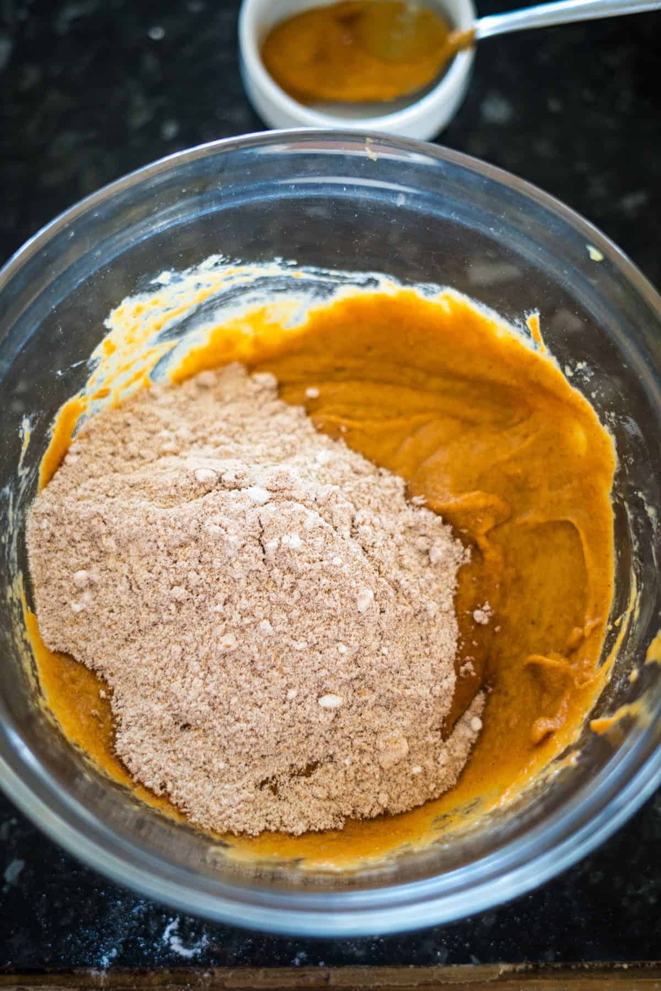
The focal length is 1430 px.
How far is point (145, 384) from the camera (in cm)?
47.1
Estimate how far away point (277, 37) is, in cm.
49.6
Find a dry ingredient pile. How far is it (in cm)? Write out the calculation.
Location: (254, 606)
Endpoints: (99, 412), (412, 805)
Size in pixels = √((412 - 99)² + (805 - 412)²) = 502 px
Physical size ≈ 15.0 cm
Depth = focal length × physical size / size in pixels = 1430 × 15.0 / 502 = 42.7 cm
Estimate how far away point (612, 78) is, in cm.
52.1
